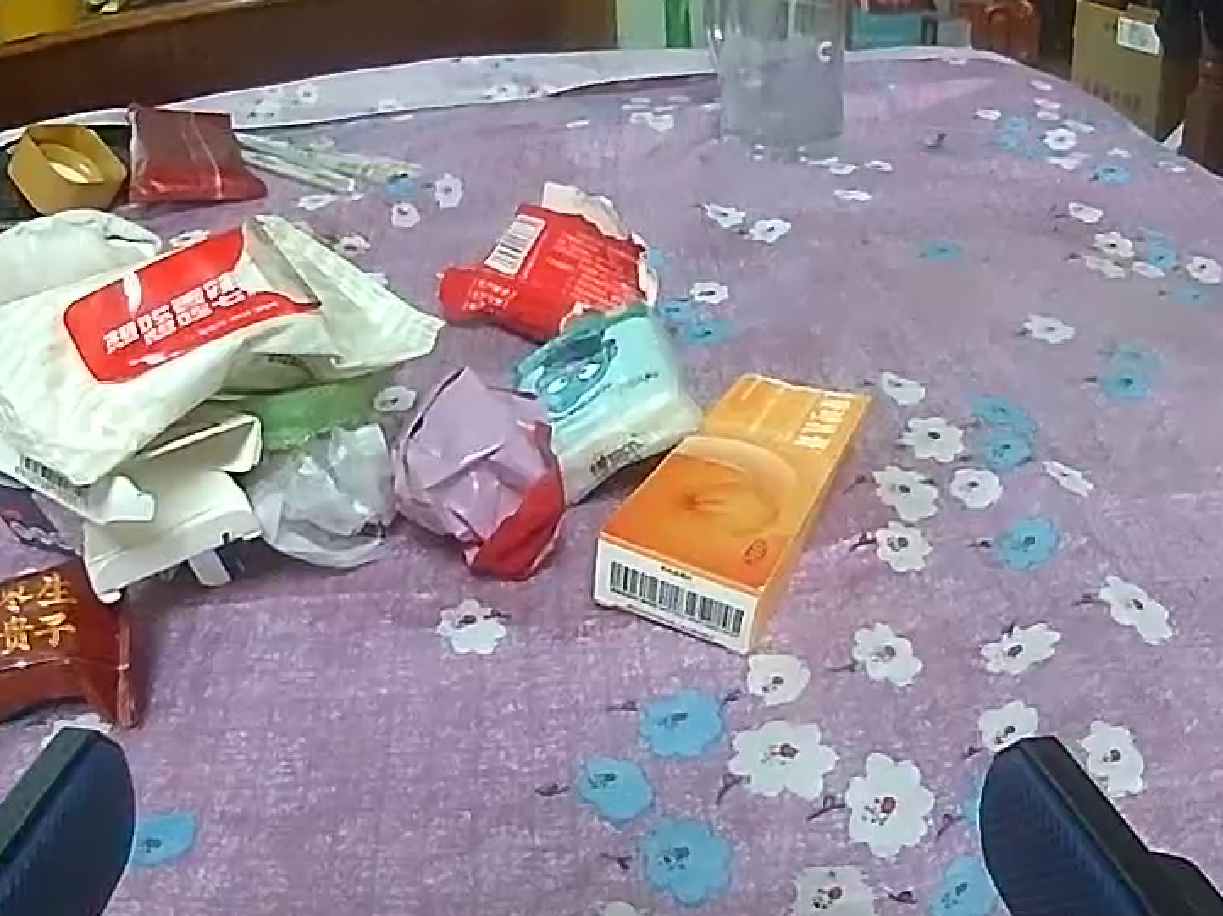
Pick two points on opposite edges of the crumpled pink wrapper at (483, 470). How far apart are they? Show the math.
Physical size ≈ 5.0 cm
Edges: (414, 418), (560, 528)
Apparent size = √((560 - 414)² + (528 - 418)²) = 183 px
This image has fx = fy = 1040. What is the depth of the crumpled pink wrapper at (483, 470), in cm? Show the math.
Distance = focal length · physical size / apparent size = 1040 · 5.0 / 183 = 28.4 cm
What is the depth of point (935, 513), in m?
0.308
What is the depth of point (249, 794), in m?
0.232
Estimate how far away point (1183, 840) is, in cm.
19.0
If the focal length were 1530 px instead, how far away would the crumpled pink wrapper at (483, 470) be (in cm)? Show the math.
Distance = focal length · physical size / apparent size = 1530 · 5.0 / 183 = 41.8 cm
